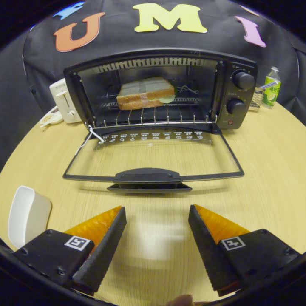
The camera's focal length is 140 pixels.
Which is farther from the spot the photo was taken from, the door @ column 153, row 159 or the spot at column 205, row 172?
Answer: The door @ column 153, row 159.
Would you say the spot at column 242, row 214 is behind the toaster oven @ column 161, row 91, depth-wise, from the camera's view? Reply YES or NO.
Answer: NO.
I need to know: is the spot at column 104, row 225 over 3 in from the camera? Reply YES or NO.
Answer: YES.
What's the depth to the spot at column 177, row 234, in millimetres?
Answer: Roughly 137 mm.
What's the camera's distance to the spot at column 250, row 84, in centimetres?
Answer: Roughly 15.8 cm.
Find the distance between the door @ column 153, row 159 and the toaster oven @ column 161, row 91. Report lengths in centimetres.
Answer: Roughly 13.9 cm.
